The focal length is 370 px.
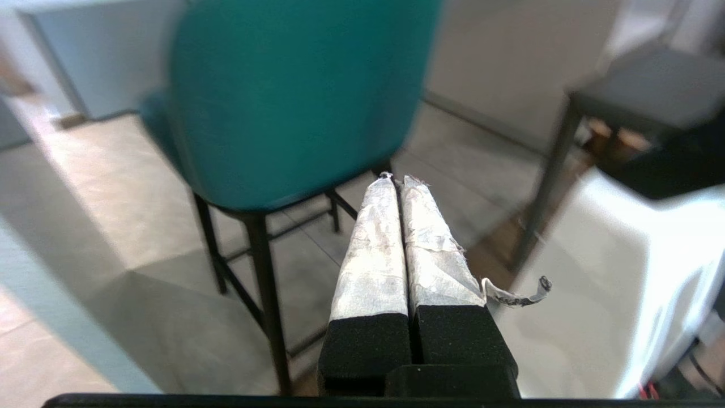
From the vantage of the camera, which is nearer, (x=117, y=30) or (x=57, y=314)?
(x=57, y=314)

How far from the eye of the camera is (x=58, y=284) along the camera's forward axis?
42.5 cm

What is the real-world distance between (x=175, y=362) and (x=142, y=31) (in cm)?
172.0

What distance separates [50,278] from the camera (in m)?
0.411

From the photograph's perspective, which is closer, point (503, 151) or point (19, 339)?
point (19, 339)

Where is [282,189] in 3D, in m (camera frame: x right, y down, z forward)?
(-0.114, -0.024, 0.517)

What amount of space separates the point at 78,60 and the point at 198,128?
190.4 cm

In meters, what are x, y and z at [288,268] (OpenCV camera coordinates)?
(-0.235, 0.196, 1.149)

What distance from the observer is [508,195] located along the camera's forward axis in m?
1.357

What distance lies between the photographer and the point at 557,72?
1.352 metres

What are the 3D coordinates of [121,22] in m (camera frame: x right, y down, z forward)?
(-1.190, -0.906, 1.784)

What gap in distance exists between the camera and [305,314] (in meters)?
1.023

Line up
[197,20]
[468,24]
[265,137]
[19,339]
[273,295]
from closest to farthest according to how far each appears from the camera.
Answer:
[197,20], [265,137], [273,295], [19,339], [468,24]

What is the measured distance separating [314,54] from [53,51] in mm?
1952

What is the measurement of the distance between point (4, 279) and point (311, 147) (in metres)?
0.365

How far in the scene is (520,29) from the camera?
137.7 cm

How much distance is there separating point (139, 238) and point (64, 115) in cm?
110.2

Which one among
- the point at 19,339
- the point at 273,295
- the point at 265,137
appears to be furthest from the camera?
the point at 19,339

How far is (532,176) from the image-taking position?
1.437 metres

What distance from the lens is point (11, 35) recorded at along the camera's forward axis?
1.600 metres

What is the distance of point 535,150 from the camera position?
1560 mm

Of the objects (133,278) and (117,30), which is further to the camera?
(117,30)

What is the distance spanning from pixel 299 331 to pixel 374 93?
0.714m
